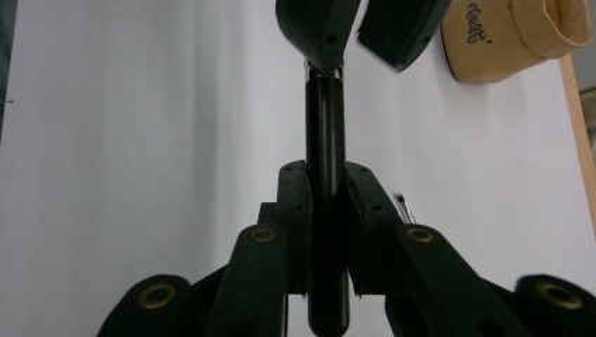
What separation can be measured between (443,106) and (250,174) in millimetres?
184

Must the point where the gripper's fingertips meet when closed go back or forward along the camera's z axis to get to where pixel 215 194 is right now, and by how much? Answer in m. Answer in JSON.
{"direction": "forward", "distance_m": 0.051}

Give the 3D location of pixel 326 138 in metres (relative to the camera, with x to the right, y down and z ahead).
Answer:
(0.008, -0.008, 0.082)

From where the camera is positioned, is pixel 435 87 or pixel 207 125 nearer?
pixel 207 125

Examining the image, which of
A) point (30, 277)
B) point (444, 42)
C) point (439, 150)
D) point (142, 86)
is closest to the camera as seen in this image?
point (30, 277)

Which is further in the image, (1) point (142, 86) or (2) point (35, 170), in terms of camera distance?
(1) point (142, 86)

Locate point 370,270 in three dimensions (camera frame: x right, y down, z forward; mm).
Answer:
(16, 23, 68)

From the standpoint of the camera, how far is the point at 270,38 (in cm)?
19.6

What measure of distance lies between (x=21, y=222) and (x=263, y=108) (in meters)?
0.126

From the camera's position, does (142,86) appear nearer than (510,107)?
Yes

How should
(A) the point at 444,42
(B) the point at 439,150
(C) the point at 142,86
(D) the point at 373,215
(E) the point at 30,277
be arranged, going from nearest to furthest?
(D) the point at 373,215, (E) the point at 30,277, (C) the point at 142,86, (B) the point at 439,150, (A) the point at 444,42

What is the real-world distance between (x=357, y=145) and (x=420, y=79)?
9.4 centimetres

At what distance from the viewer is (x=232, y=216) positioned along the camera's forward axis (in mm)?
165

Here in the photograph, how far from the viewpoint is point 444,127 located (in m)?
0.256

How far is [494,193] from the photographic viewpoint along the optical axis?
270 millimetres

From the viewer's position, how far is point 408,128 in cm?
23.6

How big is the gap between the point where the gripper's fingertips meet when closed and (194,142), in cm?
8.4

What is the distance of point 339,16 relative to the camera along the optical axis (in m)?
0.069

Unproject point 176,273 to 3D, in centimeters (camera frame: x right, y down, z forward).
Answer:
(-5.9, 5.1, 14.8)

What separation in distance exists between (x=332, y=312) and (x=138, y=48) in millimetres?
158

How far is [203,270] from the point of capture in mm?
154

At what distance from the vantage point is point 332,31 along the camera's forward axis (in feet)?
0.220

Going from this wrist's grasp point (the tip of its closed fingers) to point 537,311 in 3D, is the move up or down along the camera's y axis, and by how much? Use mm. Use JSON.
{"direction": "down", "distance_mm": 18}

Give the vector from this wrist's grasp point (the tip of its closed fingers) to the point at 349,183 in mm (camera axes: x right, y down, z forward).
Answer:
(5, -2, -30)

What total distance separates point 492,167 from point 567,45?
4.19 inches

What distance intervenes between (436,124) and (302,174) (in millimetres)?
206

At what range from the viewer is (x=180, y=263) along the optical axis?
150mm
